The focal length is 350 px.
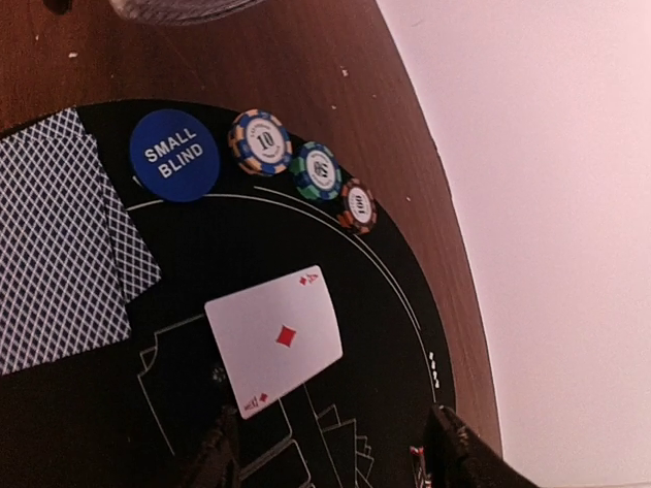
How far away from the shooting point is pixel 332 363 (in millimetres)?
212

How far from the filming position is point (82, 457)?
9.5 cm

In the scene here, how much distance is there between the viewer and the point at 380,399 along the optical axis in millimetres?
243

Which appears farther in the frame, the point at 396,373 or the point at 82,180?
the point at 396,373

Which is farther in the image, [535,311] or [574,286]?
[535,311]

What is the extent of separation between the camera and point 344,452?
0.07m

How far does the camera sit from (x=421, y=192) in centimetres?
37.1

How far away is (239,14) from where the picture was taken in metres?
0.21

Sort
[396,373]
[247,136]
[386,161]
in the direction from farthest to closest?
1. [386,161]
2. [396,373]
3. [247,136]

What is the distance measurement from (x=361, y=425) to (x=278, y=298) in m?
0.11

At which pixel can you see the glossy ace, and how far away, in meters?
[274,339], 0.182 meters

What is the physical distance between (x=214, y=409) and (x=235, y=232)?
0.292 feet

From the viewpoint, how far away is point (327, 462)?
6.6 centimetres

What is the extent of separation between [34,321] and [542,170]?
19.80 inches

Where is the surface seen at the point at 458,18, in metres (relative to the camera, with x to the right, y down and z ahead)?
(0.184, -0.314, 0.392)

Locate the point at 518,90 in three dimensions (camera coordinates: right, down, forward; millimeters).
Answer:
(251, -200, 378)

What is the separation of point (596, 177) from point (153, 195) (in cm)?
47.3

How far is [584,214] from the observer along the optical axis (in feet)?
1.21
